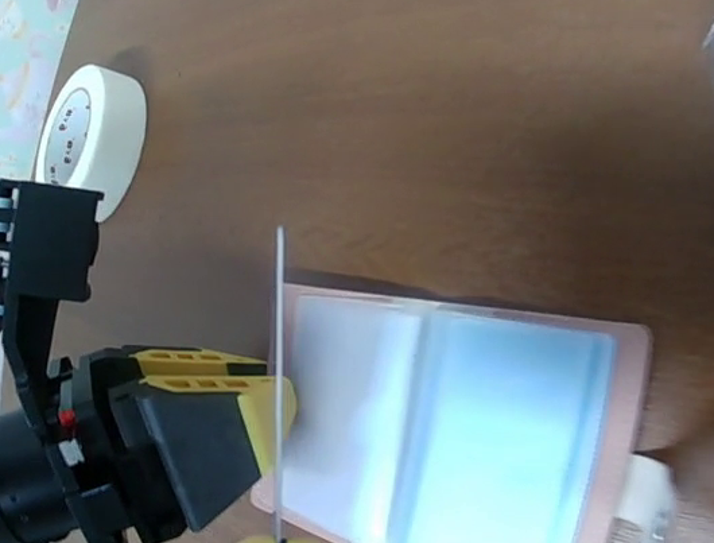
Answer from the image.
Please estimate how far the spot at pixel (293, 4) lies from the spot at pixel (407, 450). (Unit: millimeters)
~231 millimeters

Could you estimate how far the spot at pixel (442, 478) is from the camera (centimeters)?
~20.1 centimeters

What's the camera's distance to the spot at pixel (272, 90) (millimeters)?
~285 millimeters

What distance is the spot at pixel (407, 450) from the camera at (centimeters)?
~21.0 centimeters

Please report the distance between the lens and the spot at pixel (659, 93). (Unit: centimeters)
~16.8 centimeters

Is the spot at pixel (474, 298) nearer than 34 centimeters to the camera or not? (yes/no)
Yes

